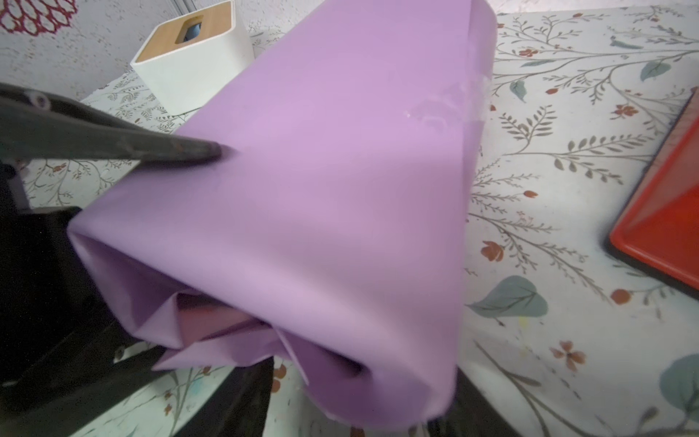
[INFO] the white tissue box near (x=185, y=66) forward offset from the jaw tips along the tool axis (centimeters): 25.4
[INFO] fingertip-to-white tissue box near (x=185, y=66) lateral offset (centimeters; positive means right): -18.5
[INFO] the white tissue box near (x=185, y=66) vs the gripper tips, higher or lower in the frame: higher
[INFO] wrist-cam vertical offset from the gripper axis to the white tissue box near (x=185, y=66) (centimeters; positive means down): -10.4
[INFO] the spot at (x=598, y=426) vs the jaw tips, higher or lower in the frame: lower
